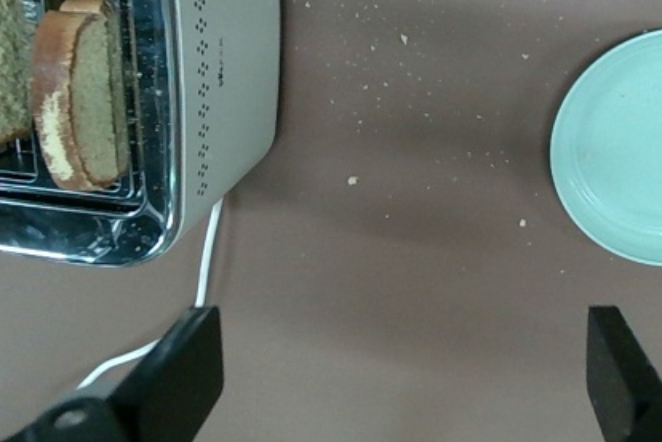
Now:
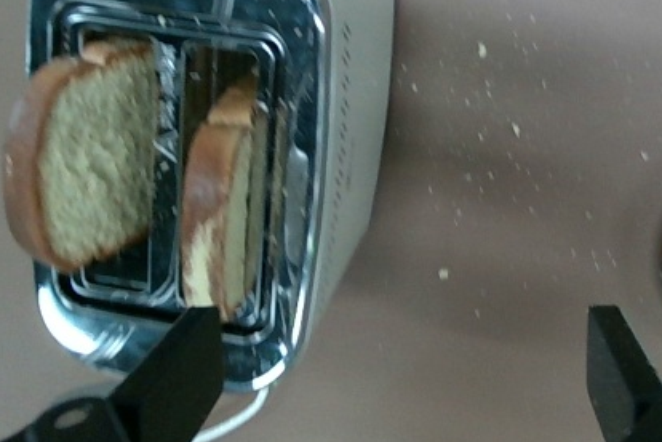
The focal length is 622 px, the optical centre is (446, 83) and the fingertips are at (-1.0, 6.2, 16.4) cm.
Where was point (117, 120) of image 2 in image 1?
out of view
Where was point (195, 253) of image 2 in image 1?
[47, 122]
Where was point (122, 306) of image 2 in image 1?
[16, 193]
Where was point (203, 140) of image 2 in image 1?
[47, 22]
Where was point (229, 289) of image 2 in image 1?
[89, 158]
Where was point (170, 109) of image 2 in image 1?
[31, 6]
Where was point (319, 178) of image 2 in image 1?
[172, 63]
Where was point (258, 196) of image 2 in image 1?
[119, 82]
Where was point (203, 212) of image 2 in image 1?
[49, 85]
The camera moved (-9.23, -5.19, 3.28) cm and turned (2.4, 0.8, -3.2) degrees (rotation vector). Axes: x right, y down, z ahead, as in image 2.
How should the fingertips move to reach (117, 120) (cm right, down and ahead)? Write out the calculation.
In image 1: out of view, so can't triangulate
Estimated depth ≈ 29.9 cm
Right of the camera ≈ -16.0 cm
Down from the camera ≈ 1.8 cm
From the fingertips = (right, down, depth) − fingertips = (-16.0, 1.8, 29.9) − (-1.0, 6.2, 16.4) = (-15.0, -4.4, 13.5) cm
If I closed now, would that point be between the fingertips? no
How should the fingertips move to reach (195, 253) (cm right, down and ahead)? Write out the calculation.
In image 1: (47, 122)
Lens distortion: small
Corrected for the turn = (47, 122) rotated by (-2.4, -0.8, 3.2) degrees = (31, 126)
Disparity in x = 31 − 195 = -164 px
Pixels from centre = 31 − 446 = -415 px
Depth = (focal length × move right − pixels from centre × move ahead) / disparity = (622 × (-9.23) − (-415) × 3.28) / (-164) = (-5741.06 − (-1361.2)) / (-164) = -4379.86 / (-164) = 26.7 cm
Right of the camera = (x − centre x) × depth / focal length = (195 − 446) × 26.7 / 622 = -10.8 cm
Down from the camera = (y − centre y) × depth / focal length = (253 − 83) × 26.7 / 622 = 7.3 cm
From the fingertips = (right, down, depth) − fingertips = (-10.8, 7.3, 26.7) − (-1.0, 6.2, 16.4) = (-9.8, 1.1, 10.3) cm
If I closed now, would that point be between the fingertips? no
